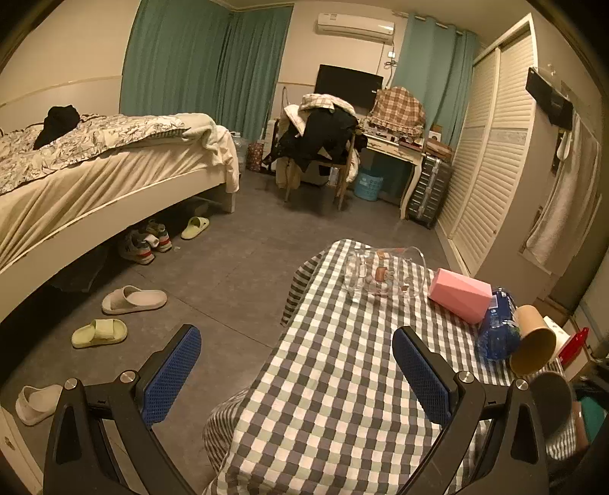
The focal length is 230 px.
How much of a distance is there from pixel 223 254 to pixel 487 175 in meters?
1.879

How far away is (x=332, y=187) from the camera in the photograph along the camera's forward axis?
246.6 centimetres

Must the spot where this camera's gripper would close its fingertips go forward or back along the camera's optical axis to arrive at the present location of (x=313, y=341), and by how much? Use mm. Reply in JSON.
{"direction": "forward", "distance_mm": 94}

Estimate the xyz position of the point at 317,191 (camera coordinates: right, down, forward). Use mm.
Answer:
(219, -699, 2298)

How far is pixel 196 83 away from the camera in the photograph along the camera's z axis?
2.214 metres

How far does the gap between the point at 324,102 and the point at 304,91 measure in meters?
1.419

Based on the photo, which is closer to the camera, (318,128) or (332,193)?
(318,128)

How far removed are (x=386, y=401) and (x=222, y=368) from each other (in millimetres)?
632

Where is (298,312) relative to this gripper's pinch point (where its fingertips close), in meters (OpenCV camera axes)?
(0.004, 0.023, 0.128)

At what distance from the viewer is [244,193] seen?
6.390ft

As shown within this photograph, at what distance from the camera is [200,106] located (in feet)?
8.225

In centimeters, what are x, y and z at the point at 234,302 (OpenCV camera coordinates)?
(-25.2, 17.0, 92.5)

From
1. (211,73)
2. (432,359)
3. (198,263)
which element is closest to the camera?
(432,359)

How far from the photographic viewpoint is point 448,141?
6.259 feet

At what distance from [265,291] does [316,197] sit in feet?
4.566

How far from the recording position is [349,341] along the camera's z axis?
233mm

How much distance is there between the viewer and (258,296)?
38.63 inches

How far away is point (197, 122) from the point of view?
96.0cm

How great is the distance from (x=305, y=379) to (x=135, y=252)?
1.109 m

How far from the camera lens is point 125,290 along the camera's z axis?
74.2 centimetres

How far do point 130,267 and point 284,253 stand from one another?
2.716 feet

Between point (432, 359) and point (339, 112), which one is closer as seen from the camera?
point (432, 359)

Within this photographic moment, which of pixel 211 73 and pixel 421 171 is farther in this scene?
pixel 211 73

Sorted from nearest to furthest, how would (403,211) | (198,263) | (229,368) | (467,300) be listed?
(467,300), (229,368), (198,263), (403,211)

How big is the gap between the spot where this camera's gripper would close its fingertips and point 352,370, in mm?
114

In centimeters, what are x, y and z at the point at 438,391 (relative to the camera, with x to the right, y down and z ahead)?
(5.1, 4.6, 6.3)

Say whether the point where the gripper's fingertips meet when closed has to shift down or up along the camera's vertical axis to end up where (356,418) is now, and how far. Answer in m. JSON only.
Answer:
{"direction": "down", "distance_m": 0.099}
